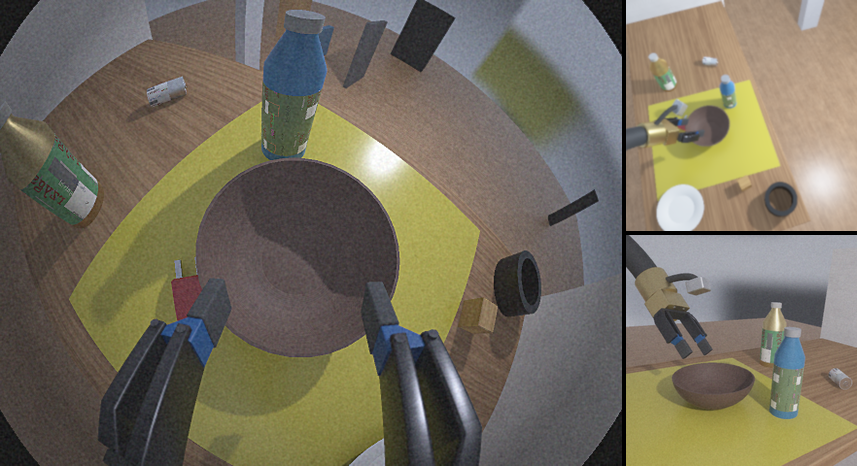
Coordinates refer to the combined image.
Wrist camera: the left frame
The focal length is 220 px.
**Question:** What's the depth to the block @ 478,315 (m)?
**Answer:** Depth: 0.199 m.

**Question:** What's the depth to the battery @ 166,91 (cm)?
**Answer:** Roughly 23.8 cm.

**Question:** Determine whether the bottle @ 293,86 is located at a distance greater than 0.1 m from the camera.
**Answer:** yes

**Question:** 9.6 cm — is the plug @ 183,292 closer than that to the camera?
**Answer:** no

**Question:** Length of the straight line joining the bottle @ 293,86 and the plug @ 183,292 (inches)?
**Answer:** The distance is about 7.9 in.

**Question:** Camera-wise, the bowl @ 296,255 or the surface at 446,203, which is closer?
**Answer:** The bowl @ 296,255, it seems.

